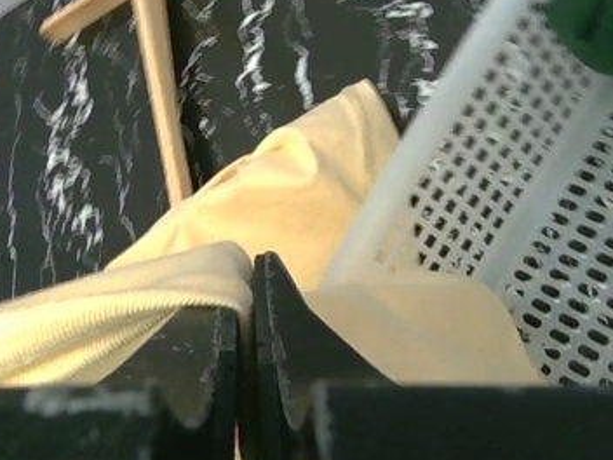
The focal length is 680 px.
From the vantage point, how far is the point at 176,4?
61.4 cm

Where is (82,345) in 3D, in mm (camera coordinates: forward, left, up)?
(119, 39, -20)

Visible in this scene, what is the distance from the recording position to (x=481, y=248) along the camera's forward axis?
382 mm

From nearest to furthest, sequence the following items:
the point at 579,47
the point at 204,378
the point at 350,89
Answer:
the point at 204,378, the point at 579,47, the point at 350,89

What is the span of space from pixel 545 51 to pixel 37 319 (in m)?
0.314

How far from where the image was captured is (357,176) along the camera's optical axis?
424mm

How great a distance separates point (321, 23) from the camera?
1.724ft

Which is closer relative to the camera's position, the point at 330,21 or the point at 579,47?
the point at 579,47

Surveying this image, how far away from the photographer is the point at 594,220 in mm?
389

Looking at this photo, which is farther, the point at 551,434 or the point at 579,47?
the point at 579,47

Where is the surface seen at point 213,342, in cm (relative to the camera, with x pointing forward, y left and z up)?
(9.4, 1.3, -1.5)

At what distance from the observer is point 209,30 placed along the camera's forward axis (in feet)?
1.912

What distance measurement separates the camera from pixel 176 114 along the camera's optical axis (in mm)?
541

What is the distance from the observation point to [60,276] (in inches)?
22.65

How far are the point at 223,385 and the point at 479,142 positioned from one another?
30.0cm

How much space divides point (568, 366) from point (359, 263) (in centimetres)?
12.8

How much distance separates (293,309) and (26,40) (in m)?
0.711

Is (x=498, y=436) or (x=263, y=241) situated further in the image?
(x=263, y=241)

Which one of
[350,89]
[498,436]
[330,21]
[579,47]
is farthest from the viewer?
[330,21]

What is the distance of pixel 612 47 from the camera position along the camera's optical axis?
31.5 cm

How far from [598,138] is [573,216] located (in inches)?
1.90

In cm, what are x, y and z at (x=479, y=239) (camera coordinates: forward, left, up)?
(37.9, -9.3, -0.5)

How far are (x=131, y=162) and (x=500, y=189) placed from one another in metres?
0.326
